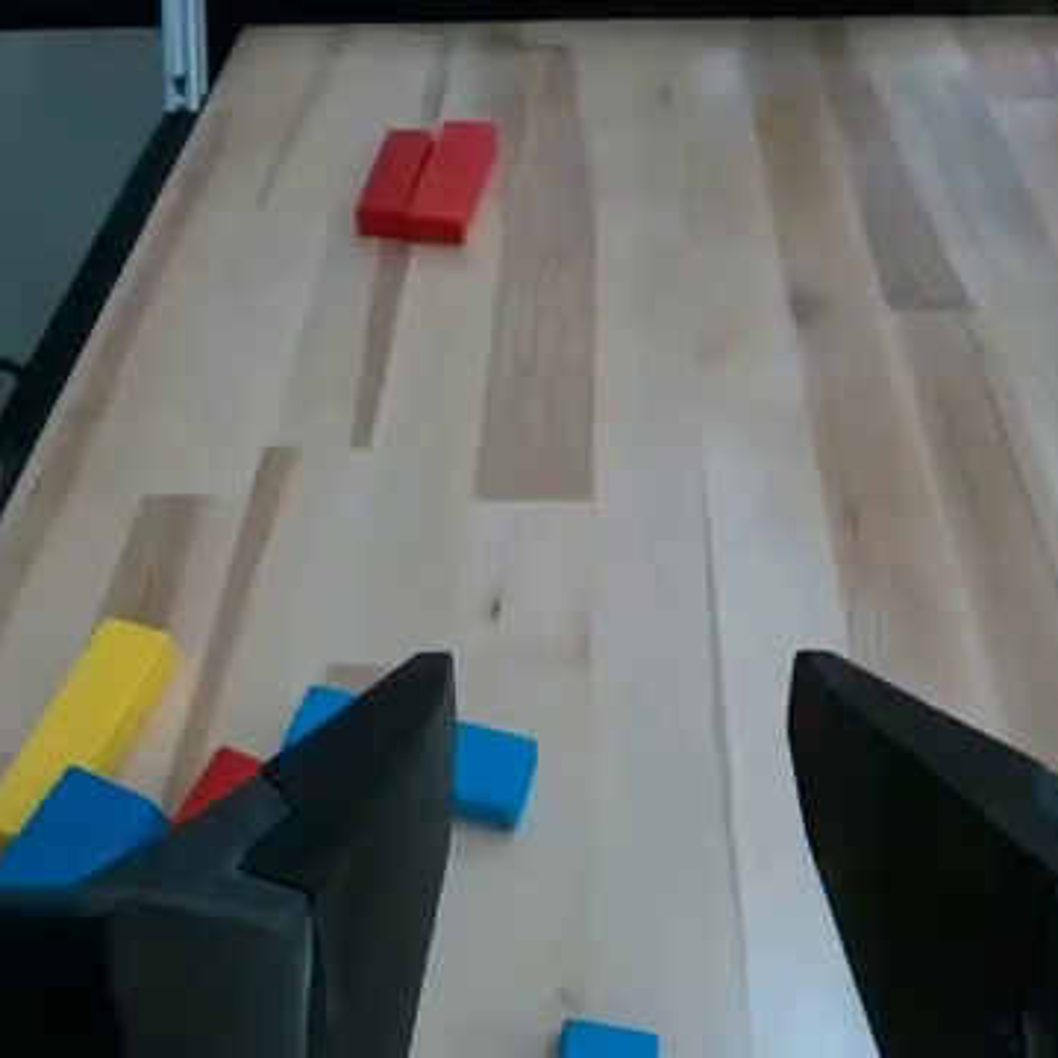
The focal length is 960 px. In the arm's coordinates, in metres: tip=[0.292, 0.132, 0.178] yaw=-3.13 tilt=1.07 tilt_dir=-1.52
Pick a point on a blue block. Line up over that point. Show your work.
Blue block: at (92, 821)
Where the gripper would land: below the image
Gap right in the image ≈ -0.141 m
Gap up in the image ≈ 0.055 m
Image right, in the arm's axes = (cos(yaw), sin(yaw)) = (cos(-3.13), sin(-3.13)) = (-1.000, -0.012)
Image up, in the arm's axes = (-sin(yaw), cos(yaw)) = (0.012, -1.000)
Move = gap right × image right + gap up × image up = -0.141 × (-1.000, -0.012) + 0.055 × (0.012, -1.000) = (0.142, -0.053) m
New position = tip + move = (0.292, 0.132) + (0.142, -0.053) = (0.434, 0.079) m
Length of the move = √(0.142² + (-0.053)²) = 0.152 m
Already lined up (within 0.02 m)? 0.152 ≥ 0.02, so no
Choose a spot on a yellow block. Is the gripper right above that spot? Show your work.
Yellow block: at (86, 733)
Where the gripper would land: below the image
Gap right in the image ≈ -0.158 m
Gap up in the image ≈ 0.089 m
Image right, in the arm's axes = (cos(yaw), sin(yaw)) = (cos(-3.13), sin(-3.13)) = (-1.000, -0.012)
Image up, in the arm's axes = (-sin(yaw), cos(yaw)) = (0.012, -1.000)
Move = gap right × image right + gap up × image up = -0.158 × (-1.000, -0.012) + 0.089 × (0.012, -1.000) = (0.159, -0.087) m
New position = tip + move = (0.292, 0.132) + (0.159, -0.087) = (0.451, 0.045) m
Length of the move = √(0.159² + (-0.087)²) = 0.181 m
Lined up (within 0.02 m)? 0.181 ≥ 0.02, so no
